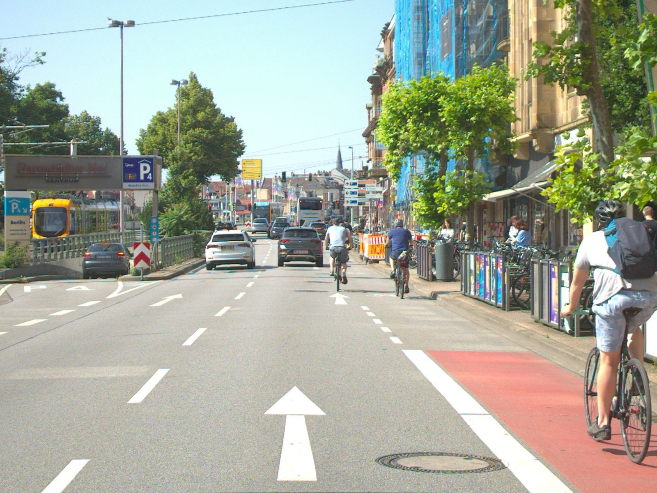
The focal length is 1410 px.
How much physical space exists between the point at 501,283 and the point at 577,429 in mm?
15184

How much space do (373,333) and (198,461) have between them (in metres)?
11.8

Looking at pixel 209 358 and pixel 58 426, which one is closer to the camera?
pixel 58 426

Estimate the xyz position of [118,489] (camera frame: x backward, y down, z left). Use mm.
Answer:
(-8546, 1467, 1277)

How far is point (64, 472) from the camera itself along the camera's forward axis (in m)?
9.09

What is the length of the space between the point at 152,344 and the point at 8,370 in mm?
3154

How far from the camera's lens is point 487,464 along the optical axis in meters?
9.45

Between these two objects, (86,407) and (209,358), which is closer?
(86,407)

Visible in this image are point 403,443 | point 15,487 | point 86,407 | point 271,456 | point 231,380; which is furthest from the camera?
point 231,380

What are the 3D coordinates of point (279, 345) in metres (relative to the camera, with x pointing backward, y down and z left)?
(-18.88, 1.31, 0.66)

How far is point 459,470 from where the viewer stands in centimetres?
932

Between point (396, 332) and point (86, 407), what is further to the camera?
point (396, 332)

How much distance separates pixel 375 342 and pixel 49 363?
479 centimetres

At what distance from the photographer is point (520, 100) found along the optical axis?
139ft

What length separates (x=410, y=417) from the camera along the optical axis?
39.1 ft

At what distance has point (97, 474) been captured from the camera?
9101 millimetres

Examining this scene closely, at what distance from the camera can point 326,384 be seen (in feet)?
46.7

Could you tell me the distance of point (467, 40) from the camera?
52482 mm

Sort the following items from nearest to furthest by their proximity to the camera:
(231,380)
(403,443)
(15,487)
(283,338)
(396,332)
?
(15,487) → (403,443) → (231,380) → (283,338) → (396,332)

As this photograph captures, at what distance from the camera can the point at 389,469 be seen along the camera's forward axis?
30.4 feet

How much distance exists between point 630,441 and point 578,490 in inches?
90.9

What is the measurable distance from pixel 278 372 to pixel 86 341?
591cm

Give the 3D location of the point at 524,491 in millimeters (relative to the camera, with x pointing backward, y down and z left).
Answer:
(-8569, 1477, -1188)
